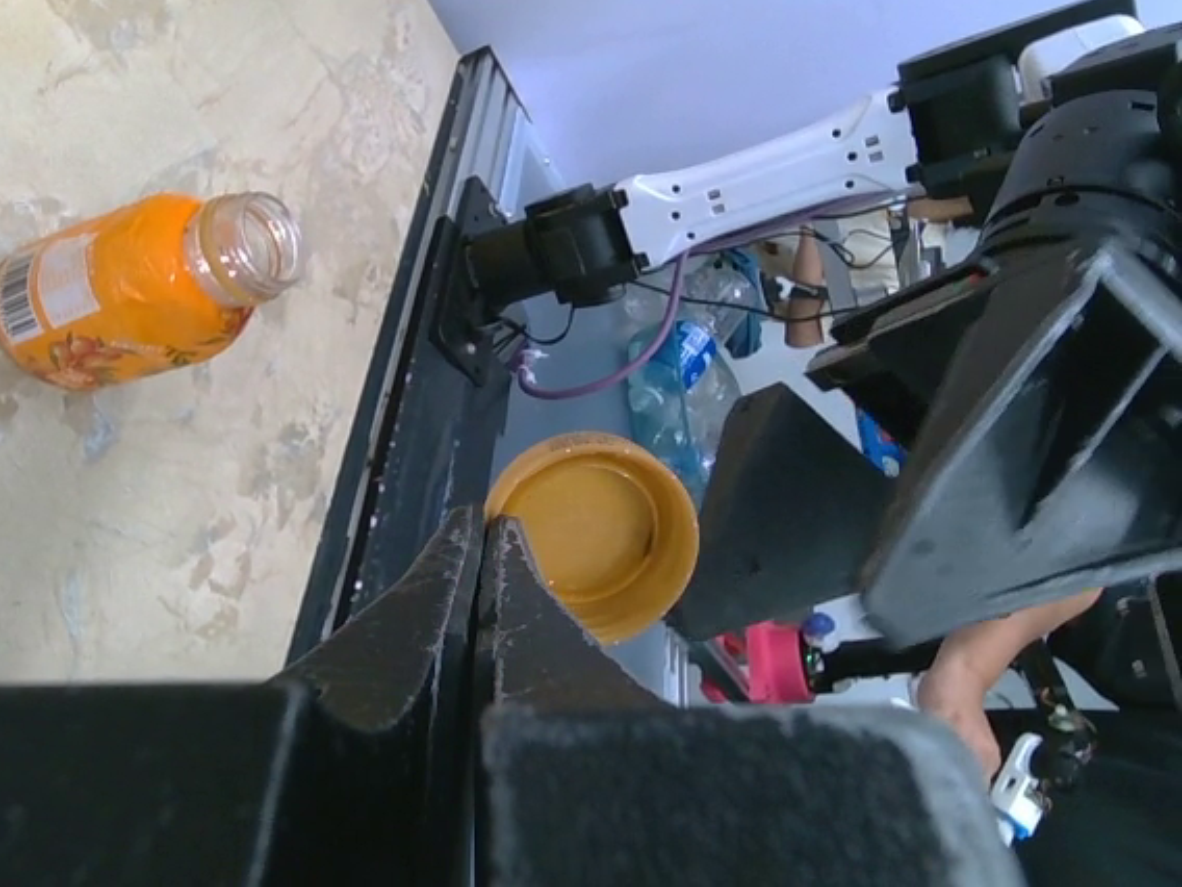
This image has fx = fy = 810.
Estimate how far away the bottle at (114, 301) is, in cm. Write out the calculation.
Actual span: about 12.1 cm
Opposite edges: (1, 343), (299, 233)
Span in pixels = sqrt((299 - 1)^2 + (343 - 233)^2) = 318 px
Depth = focal length * actual span / span in pixels = 810 * 12.1 / 318 = 30.8 cm
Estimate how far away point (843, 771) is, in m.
0.031
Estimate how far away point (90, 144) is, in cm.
36.6
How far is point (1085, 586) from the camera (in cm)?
15.0
